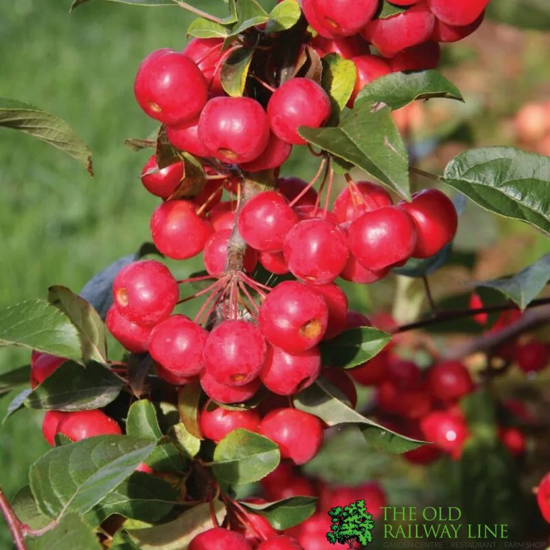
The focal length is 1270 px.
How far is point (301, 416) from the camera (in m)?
0.436
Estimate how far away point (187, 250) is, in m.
0.436
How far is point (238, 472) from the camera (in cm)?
42.2
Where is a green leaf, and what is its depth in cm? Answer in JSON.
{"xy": [345, 414], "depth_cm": 42.8}
